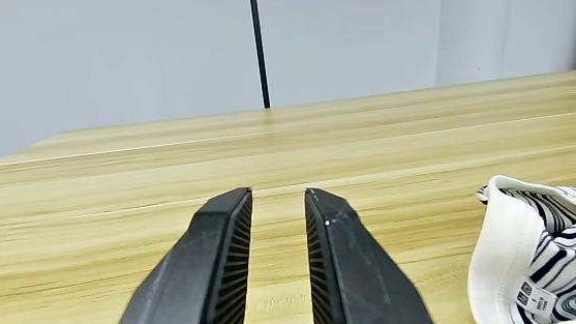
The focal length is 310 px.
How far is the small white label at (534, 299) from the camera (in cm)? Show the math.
True span ~ 1.2 cm
Edges: (528, 311), (541, 288)
Span in pixels = sqrt((541 - 528)**2 + (311 - 288)**2) = 26 px
Depth = focal length * true span / span in pixels = 310 * 1.2 / 26 = 14.3 cm
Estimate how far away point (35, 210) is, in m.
0.337
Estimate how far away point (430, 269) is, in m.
0.192
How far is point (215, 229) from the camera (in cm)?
6.9
